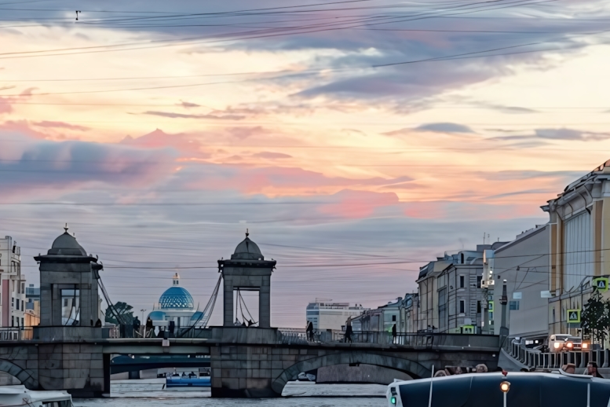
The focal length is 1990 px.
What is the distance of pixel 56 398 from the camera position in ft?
171

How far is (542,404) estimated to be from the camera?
39321 millimetres

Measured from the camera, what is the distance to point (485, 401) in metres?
39.3

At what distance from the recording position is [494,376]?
130 feet

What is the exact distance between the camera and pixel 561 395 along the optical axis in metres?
39.6

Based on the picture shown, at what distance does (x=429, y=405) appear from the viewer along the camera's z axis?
39.9 metres

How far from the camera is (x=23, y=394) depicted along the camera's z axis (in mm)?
48482

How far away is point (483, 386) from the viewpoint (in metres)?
39.5
